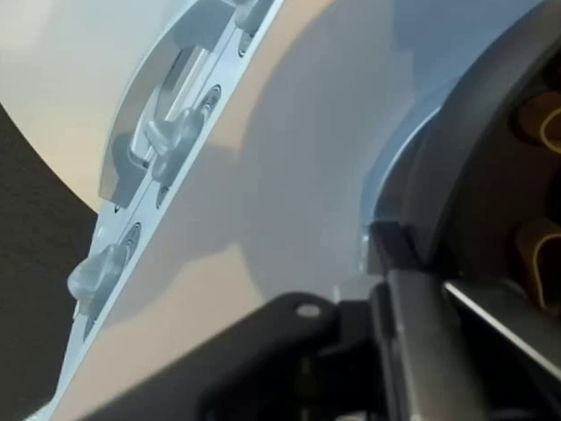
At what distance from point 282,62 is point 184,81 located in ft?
0.381

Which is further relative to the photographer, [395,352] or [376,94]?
[376,94]

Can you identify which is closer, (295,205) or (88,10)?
(295,205)

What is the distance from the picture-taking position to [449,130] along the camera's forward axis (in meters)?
0.153

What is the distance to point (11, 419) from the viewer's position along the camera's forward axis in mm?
1799

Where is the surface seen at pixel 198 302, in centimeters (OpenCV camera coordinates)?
(-3.1, 3.5, 25.2)

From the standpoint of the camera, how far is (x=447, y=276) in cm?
14.6

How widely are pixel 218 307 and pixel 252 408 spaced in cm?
15.7

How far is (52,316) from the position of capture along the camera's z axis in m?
1.669

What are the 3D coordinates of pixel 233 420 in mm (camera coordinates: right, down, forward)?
(-7, 29, 93)

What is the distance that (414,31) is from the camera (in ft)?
0.714

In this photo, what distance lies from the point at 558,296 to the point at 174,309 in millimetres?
136

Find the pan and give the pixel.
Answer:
[491, 64]

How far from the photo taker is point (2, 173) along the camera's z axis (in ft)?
4.863

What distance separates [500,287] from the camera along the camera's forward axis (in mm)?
132

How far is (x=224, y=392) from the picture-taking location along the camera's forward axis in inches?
3.66

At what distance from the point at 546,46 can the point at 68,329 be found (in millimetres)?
1704

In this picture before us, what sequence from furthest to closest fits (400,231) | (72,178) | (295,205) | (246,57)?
(72,178)
(295,205)
(246,57)
(400,231)
